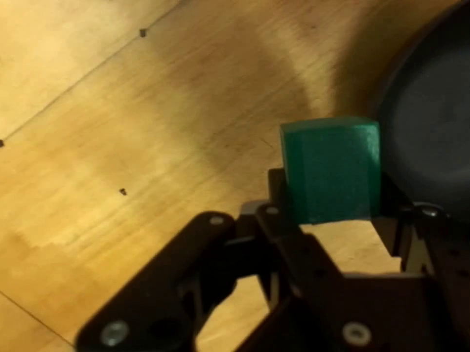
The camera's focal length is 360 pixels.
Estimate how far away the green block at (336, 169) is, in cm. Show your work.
True size ≈ 3.8 cm
Endpoints: (285, 174), (380, 166)
Apparent size = √((380 − 285)² + (174 − 166)²) = 95 px
Distance from the camera = focal length × true size ÷ apparent size = 360 × 3.8 ÷ 95 = 14.4 cm
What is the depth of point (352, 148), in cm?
14.2
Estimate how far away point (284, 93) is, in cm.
24.5
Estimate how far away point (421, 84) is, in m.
0.227
